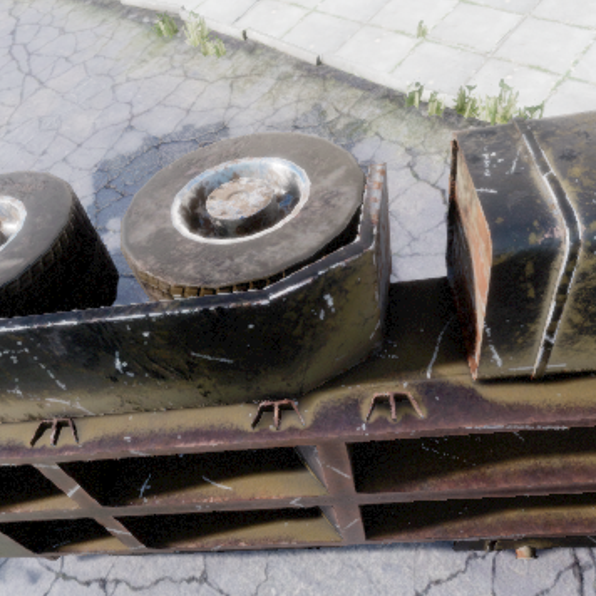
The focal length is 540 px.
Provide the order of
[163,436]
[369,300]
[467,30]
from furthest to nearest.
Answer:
[467,30] > [163,436] > [369,300]

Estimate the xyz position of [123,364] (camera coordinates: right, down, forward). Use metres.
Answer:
(-0.80, 0.31, 2.42)

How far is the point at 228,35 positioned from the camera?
340 inches

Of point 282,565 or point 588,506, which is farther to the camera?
point 282,565

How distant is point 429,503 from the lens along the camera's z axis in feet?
11.4

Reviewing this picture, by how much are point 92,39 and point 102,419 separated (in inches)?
343

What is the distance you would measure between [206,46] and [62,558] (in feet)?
23.7

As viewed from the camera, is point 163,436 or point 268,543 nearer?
point 163,436

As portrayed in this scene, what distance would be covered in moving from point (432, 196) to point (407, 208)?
318mm

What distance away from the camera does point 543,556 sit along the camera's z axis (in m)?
3.95

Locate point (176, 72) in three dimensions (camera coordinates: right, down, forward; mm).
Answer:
(-1870, -3428, 8320)

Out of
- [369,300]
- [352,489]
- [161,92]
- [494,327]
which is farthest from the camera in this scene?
[161,92]

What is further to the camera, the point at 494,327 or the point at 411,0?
the point at 411,0

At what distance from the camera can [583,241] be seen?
186 centimetres

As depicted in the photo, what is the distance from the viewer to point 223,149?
308cm

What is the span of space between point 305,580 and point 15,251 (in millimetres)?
3188

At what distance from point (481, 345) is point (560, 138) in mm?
891

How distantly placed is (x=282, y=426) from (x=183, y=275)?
0.84 m

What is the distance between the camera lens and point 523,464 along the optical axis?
112 inches

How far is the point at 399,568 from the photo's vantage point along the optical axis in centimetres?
405

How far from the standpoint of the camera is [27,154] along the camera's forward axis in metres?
7.83

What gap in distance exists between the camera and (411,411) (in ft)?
8.05

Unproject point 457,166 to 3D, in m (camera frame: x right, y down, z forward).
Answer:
(0.74, -0.60, 2.53)
